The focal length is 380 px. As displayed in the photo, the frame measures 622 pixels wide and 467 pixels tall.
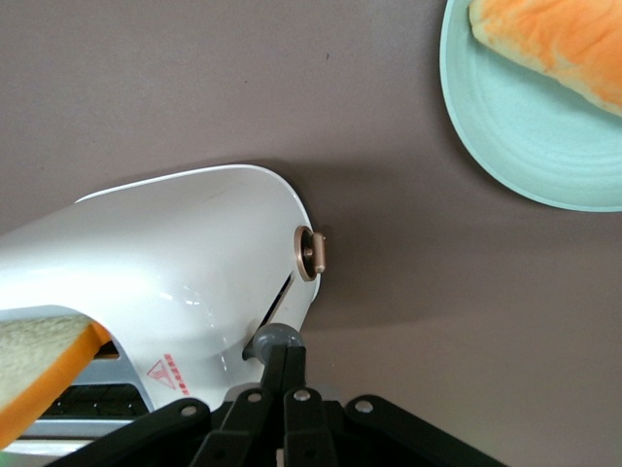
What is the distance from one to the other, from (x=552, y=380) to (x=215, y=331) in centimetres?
30.1

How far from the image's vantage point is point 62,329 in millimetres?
187

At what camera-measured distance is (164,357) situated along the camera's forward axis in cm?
16.2

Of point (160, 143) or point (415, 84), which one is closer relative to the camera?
point (415, 84)

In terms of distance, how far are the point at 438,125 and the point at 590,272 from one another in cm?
15.8

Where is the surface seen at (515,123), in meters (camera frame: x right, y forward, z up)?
(0.128, 0.238, 0.071)

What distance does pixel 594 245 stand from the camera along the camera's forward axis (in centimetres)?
26.4

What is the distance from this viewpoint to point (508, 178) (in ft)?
0.78

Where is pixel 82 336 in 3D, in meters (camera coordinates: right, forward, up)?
(-0.112, 0.179, -0.049)

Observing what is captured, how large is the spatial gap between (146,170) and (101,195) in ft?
0.13

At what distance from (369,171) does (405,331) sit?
0.14 metres

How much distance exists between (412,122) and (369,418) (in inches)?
8.26

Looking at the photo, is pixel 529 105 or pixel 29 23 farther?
pixel 29 23

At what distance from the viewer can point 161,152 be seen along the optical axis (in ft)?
1.00

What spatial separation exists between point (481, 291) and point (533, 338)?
0.199 feet

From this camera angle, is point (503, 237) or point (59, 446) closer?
point (59, 446)

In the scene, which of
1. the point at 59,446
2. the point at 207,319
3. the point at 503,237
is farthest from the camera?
the point at 503,237

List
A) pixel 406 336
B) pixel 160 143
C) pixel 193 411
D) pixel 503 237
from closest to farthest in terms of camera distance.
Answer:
1. pixel 193 411
2. pixel 503 237
3. pixel 160 143
4. pixel 406 336

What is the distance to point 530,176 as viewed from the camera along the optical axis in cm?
24.2

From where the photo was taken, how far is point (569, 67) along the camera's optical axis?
19.4 centimetres

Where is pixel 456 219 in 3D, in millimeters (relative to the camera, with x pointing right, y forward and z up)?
(104, 277, 11)

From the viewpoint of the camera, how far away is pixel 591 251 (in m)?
0.27

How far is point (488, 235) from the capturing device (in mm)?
277
